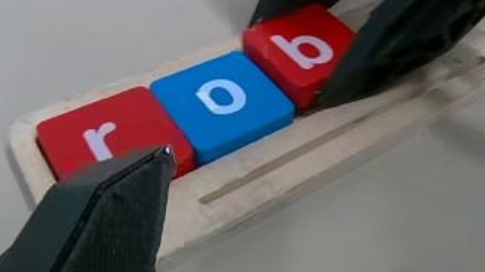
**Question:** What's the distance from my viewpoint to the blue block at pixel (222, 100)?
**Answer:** 0.168 meters

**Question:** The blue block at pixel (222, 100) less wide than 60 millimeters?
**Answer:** yes

